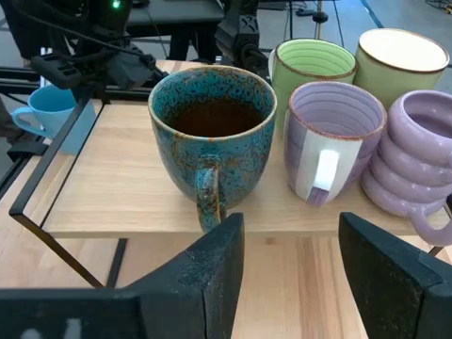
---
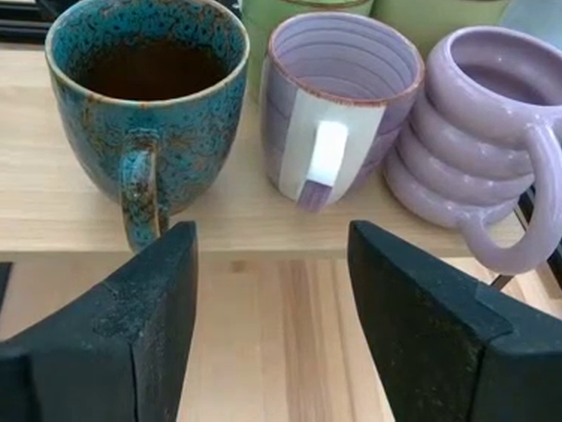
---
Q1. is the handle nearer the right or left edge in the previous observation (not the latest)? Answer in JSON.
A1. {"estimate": "right"}

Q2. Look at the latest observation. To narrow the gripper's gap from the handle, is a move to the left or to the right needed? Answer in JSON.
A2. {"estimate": "left"}

